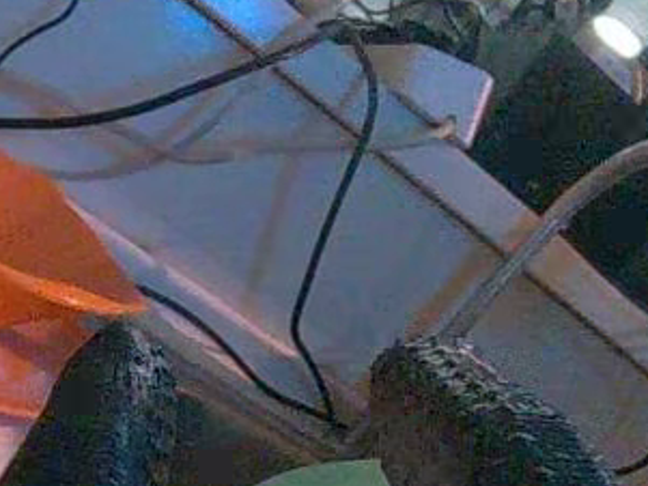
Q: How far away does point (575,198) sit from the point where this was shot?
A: 621 millimeters
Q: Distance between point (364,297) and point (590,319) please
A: 171 millimeters
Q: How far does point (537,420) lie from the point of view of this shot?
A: 79 millimeters
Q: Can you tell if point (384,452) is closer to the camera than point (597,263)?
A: yes
